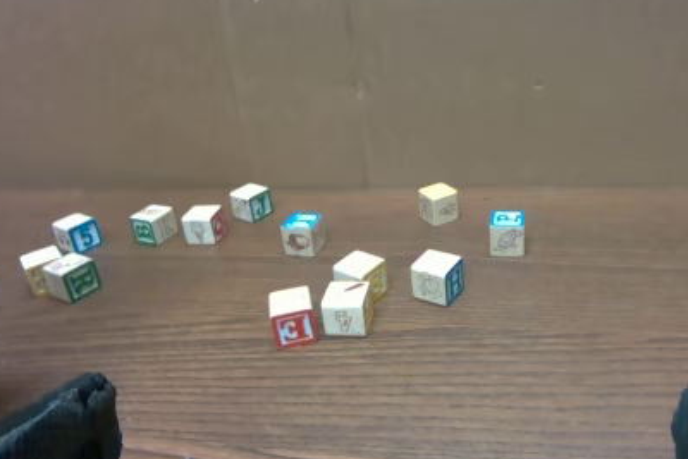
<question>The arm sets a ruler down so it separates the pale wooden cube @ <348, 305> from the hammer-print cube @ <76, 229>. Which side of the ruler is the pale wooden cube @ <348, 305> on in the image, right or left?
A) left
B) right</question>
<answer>B</answer>
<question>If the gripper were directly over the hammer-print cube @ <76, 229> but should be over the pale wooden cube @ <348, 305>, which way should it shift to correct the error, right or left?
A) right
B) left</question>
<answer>A</answer>
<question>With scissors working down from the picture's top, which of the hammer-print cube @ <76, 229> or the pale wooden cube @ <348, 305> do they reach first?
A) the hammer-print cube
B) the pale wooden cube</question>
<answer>A</answer>
